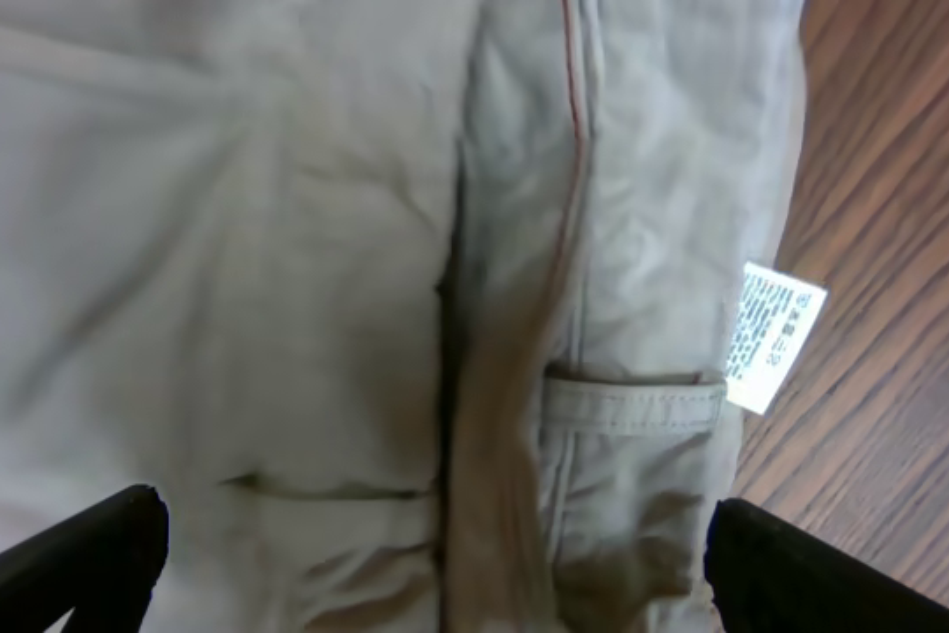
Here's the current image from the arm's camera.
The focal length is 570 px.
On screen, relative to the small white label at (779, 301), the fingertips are lower.
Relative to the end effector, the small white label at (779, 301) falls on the right.
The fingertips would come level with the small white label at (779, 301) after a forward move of 0.09 m.
